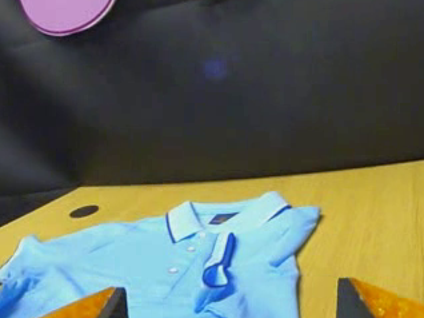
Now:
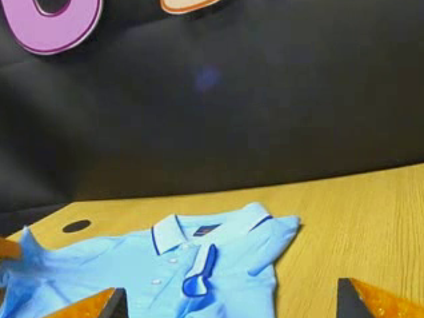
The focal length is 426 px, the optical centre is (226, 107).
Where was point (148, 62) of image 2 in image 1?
[164, 46]
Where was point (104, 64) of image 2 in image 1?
[119, 47]
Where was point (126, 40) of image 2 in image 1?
[142, 23]
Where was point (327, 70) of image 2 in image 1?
[347, 60]
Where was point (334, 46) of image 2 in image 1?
[355, 36]
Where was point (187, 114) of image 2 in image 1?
[202, 100]
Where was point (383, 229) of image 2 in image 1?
[402, 221]
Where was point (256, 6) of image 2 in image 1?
out of view
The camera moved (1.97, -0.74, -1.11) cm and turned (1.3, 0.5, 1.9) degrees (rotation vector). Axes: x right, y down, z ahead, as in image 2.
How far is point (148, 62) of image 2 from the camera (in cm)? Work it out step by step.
Match in image 1: (164, 46)
Lens distortion: too large to triangulate
Depth ≈ 69.6 cm
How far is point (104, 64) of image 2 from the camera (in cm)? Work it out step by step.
Match in image 1: (119, 47)
Lens distortion: too large to triangulate
Depth ≈ 71.7 cm
